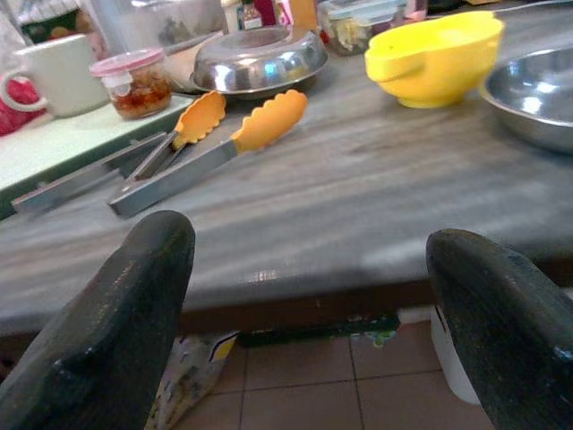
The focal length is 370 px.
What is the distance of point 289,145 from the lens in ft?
1.007

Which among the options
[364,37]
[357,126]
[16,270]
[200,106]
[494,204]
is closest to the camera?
[494,204]

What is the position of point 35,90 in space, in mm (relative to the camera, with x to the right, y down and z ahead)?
(-337, -163, 469)

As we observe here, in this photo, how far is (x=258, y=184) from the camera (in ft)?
0.871

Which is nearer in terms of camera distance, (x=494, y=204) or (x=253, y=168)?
(x=494, y=204)

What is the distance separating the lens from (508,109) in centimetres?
22.1

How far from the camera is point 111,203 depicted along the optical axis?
254 millimetres

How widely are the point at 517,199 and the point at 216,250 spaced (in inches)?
6.85

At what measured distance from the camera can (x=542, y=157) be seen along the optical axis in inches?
8.72

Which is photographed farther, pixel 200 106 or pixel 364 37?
pixel 364 37

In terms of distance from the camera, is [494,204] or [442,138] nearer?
[494,204]

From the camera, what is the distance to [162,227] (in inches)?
3.42

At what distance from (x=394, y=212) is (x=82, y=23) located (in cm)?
72.3

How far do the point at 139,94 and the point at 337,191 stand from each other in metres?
0.274

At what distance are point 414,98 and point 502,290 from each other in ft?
0.877

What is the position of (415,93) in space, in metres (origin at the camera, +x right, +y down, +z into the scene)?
(0.104, -0.100, 0.296)

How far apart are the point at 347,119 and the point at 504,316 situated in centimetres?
27.7

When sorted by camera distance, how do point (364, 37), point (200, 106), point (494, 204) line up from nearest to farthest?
1. point (494, 204)
2. point (200, 106)
3. point (364, 37)

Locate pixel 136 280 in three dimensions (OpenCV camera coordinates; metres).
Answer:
(-0.029, 0.012, 0.067)

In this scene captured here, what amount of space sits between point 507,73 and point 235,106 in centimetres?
27.4

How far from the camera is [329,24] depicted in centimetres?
49.2

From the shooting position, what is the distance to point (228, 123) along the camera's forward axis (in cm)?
38.5

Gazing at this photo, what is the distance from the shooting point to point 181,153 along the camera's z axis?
1.115 feet
